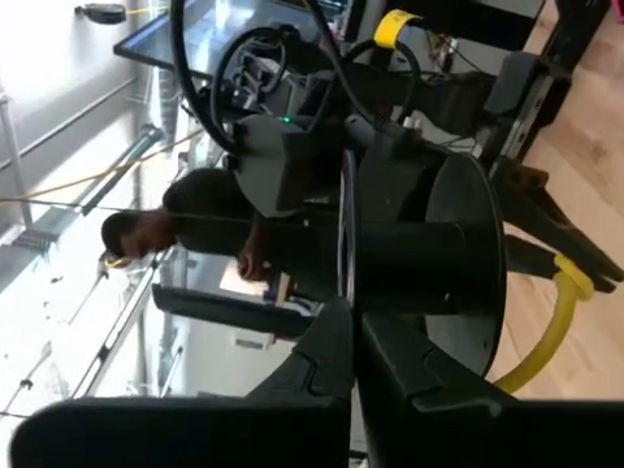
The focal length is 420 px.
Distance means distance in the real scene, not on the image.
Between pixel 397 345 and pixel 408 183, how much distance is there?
15.5cm

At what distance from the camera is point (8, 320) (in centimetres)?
292.4

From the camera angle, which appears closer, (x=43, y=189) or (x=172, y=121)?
(x=43, y=189)

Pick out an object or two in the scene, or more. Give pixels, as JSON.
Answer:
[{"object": "cord", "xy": [554, 319]}]

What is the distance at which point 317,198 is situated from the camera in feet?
0.910

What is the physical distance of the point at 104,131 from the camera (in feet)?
13.304

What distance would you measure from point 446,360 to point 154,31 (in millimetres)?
1145

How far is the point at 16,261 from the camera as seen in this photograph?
289.6 centimetres

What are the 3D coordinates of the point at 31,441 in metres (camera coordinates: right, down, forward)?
(-0.023, 0.017, 0.035)

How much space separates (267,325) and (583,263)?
75.35 inches

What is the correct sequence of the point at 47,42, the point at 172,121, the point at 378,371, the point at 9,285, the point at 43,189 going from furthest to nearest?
the point at 172,121 > the point at 43,189 > the point at 47,42 > the point at 9,285 > the point at 378,371

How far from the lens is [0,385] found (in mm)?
3203

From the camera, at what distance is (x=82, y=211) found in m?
3.505

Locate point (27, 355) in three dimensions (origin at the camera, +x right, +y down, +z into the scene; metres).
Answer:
(-2.291, 0.981, 3.378)

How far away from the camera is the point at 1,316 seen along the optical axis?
9.216 ft

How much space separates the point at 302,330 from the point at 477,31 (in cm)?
150.8

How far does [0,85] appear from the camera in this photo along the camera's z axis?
274.8 cm

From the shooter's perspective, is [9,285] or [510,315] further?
[9,285]
